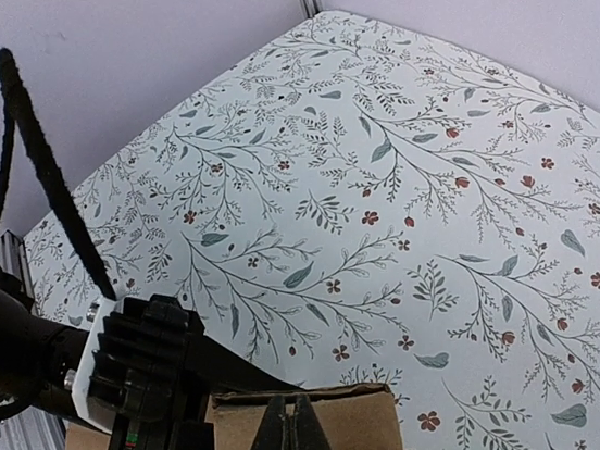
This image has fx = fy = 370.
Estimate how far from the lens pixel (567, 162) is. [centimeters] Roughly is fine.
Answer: 34
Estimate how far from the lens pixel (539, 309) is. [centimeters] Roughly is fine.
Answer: 27
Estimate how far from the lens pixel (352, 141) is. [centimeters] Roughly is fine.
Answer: 43
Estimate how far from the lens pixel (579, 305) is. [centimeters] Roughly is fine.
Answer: 26
